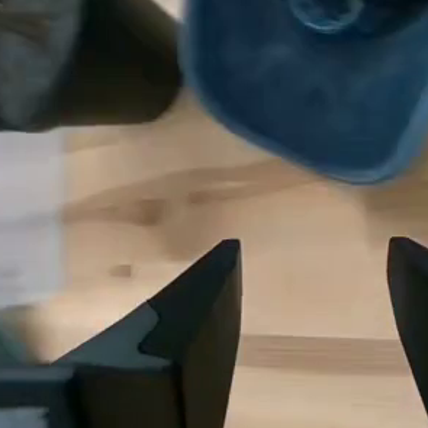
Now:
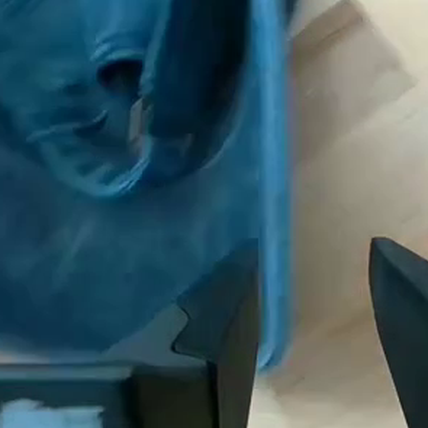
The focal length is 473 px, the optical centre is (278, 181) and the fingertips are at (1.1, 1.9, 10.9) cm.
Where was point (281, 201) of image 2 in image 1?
out of view
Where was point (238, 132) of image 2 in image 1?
out of view
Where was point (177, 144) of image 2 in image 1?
[377, 13]
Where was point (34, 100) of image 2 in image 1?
out of view
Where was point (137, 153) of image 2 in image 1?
[348, 8]
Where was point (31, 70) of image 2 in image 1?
out of view
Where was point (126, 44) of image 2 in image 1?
out of view
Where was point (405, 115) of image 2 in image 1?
out of view
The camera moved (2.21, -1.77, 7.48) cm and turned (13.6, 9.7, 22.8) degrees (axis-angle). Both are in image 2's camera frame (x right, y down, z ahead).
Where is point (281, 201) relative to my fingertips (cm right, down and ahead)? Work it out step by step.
Match in image 1: out of view, so can't triangulate
Depth by eye ≈ 13.3 cm
Right of the camera = (x − centre x) × depth ÷ focal length = (281 − 278) × 13.3 ÷ 473 = 0.1 cm
Down from the camera = (y − centre y) × depth ÷ focal length = (201 − 181) × 13.3 ÷ 473 = 0.6 cm
From the fingertips = (right, down, depth) − fingertips = (0.1, 0.6, 13.3) − (1.1, 1.9, 10.9) = (-1.0, -1.3, 2.4) cm
Between the fingers? no
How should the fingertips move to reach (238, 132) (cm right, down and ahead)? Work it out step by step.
Match in image 1: out of view, so can't triangulate
Depth by eye ≈ 18.4 cm
Right of the camera = (x − centre x) × depth ÷ focal length = (238 − 278) × 18.4 ÷ 473 = -1.6 cm
Down from the camera = (y − centre y) × depth ÷ focal length = (132 − 181) × 18.4 ÷ 473 = -1.9 cm
From the fingertips = (right, down, depth) − fingertips = (-1.6, -1.9, 18.4) − (1.1, 1.9, 10.9) = (-2.7, -3.8, 7.5) cm
Between the fingers? no
